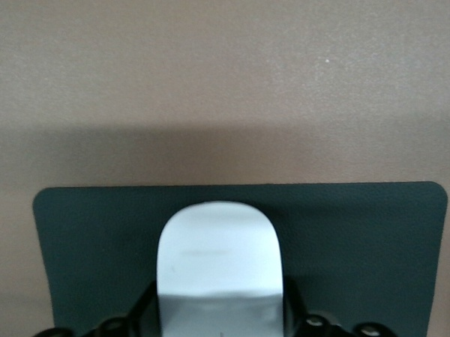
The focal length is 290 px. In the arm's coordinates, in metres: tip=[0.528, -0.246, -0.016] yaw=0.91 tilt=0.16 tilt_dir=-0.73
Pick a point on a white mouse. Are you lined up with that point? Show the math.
White mouse: pixel (219, 262)
Going straight down, the gripper lands at: (224, 292)
Gap right in the image ~ 0.000 m
Gap up in the image ~ 0.031 m
Image right, in the arm's axes = (cos(yaw), sin(yaw)) = (cos(0.91), sin(0.91)) = (0.614, 0.790)
Image up, in the arm's axes = (-sin(yaw), cos(yaw)) = (-0.790, 0.614)
Move = gap right * image right + gap up * image up = 0.000 * (0.614, 0.790) + 0.031 * (-0.790, 0.614) = (-0.024, 0.019) m
Target = tip + move = (0.528, -0.246) + (-0.024, 0.019) = (0.504, -0.227) m
Length of the move = sqrt((-0.024)**2 + 0.019**2) = 0.031 m
Lined up (within 0.02 m)? 0.031 >= 0.02, so no
